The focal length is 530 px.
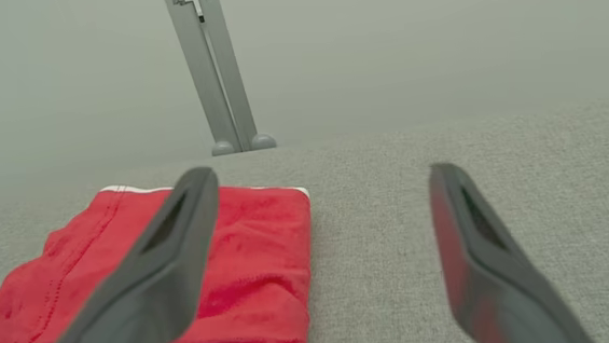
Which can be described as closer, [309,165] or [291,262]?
[291,262]

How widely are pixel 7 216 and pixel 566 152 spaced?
1.583 ft

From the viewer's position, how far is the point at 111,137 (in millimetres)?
880

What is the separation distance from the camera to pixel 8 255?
1.404ft

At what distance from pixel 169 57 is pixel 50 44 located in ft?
0.62

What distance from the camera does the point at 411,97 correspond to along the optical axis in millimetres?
805

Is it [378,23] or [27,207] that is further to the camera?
[378,23]

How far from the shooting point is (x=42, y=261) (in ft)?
1.01

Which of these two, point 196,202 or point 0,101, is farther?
point 0,101

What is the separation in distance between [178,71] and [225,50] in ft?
0.27

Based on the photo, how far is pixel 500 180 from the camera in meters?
0.37

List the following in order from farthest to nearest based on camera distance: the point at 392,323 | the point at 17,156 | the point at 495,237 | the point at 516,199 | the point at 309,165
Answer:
the point at 17,156 → the point at 309,165 → the point at 516,199 → the point at 392,323 → the point at 495,237

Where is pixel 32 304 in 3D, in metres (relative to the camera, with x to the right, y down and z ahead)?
(-0.139, 0.068, 0.277)

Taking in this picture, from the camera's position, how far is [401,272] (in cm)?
31.1

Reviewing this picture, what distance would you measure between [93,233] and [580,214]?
29.3 cm

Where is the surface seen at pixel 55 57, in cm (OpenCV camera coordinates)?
(-38.7, -17.7, 81.8)

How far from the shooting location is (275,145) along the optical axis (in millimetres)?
867

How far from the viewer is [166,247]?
89 millimetres

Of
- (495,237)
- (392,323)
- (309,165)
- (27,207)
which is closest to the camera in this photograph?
(495,237)

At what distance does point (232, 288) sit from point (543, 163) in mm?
239

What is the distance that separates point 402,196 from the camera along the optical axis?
37.8 centimetres

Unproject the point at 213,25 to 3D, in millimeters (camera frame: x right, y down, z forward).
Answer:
(-134, -216, 779)
